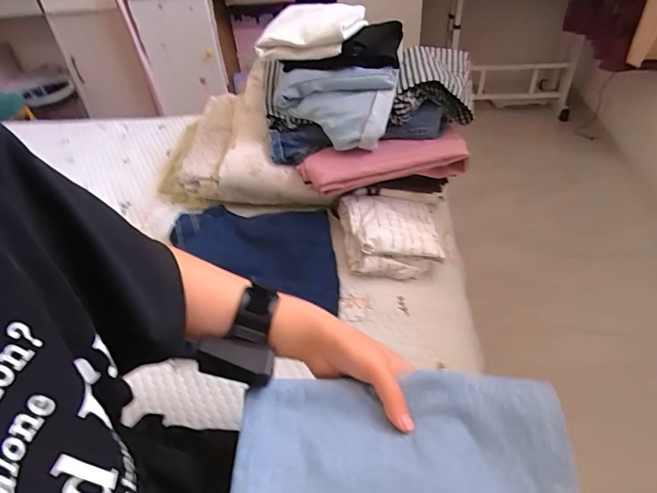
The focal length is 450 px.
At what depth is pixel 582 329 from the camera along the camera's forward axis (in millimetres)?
1122

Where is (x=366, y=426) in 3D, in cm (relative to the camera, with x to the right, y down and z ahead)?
(3.1, 15.3, 38.6)

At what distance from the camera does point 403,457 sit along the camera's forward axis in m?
0.36

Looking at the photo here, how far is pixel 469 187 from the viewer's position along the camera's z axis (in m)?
1.70

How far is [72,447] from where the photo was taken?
9.99 inches

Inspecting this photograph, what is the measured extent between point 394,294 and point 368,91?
1.080 feet

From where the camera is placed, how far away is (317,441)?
38.1cm

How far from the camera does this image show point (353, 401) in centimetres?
40.2

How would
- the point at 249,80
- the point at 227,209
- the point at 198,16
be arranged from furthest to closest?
the point at 198,16 > the point at 249,80 > the point at 227,209

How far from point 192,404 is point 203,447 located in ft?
0.41

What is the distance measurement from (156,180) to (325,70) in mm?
424

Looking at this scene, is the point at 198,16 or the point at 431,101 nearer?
the point at 431,101

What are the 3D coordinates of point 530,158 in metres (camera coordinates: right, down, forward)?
(0.758, -0.330, 1.720)

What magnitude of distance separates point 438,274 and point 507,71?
1545 mm

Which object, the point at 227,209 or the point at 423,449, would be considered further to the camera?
the point at 227,209

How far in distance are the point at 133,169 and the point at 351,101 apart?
0.57 metres

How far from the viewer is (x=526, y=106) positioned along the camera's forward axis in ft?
6.39

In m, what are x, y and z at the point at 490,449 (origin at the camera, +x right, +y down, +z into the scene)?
(0.127, 0.158, 0.360)

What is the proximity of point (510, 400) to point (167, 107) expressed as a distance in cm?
180.8

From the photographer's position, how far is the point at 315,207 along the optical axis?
82.2cm

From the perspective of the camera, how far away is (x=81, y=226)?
12.27 inches

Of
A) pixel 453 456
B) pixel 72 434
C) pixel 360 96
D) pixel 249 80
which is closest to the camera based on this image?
pixel 72 434

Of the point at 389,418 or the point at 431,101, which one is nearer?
the point at 389,418
